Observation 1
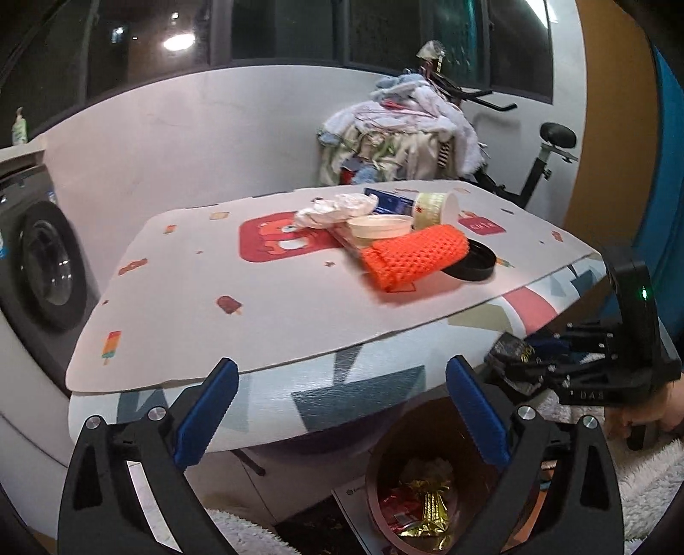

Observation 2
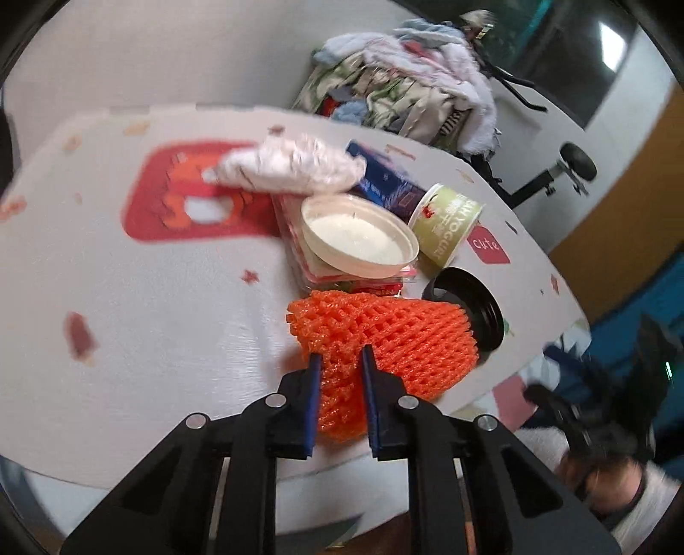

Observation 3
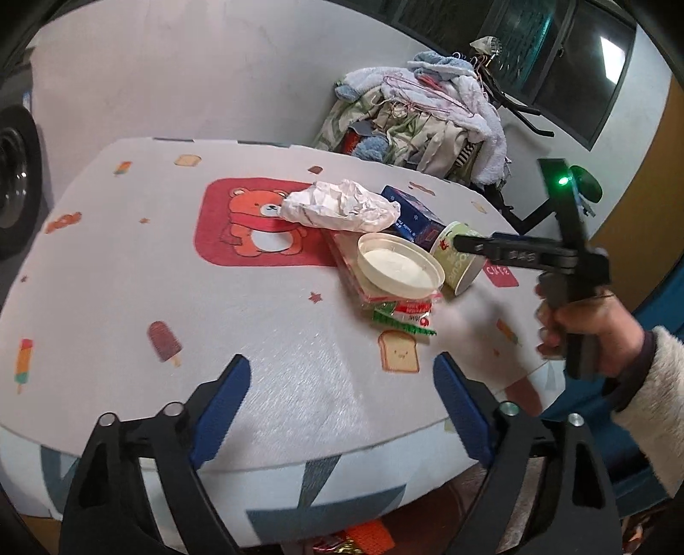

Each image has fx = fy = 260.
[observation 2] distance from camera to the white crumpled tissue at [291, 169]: 19.0 cm
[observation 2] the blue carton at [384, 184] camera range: 24.8 cm
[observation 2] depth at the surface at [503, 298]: 29.4 cm
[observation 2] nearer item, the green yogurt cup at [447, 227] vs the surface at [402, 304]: the surface at [402, 304]
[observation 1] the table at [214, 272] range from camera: 34.1 cm
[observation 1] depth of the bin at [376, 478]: 26.1 cm
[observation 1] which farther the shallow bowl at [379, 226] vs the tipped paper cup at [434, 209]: the tipped paper cup
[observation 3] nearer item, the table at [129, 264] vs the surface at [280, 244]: the table at [129, 264]
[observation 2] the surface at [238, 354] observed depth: 15.4 cm
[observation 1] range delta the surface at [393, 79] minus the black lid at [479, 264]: 72.5 cm
